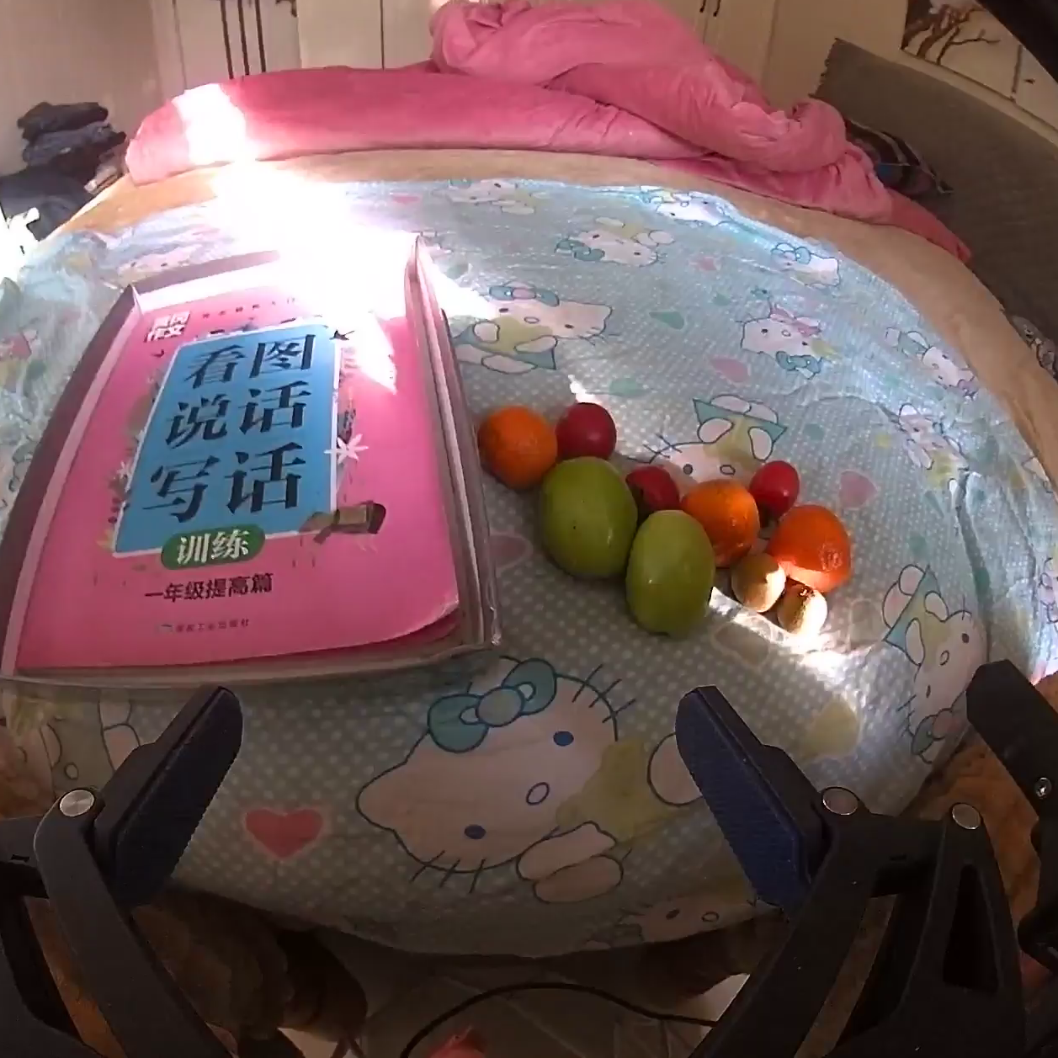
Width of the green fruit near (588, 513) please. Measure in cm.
From the image, the width of the green fruit near (588, 513) is estimated at 4.1 cm.

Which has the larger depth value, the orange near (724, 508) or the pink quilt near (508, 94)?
As for the orange near (724, 508) and the pink quilt near (508, 94), the farther away is the pink quilt.

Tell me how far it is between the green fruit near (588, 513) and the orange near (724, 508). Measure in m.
The distance from the green fruit near (588, 513) to the orange near (724, 508) is 0.066 m.

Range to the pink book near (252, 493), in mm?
The distance from the camera to the pink book near (252, 493) is 227 mm.

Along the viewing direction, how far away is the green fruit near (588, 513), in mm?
The green fruit near (588, 513) is at a depth of 206 mm.

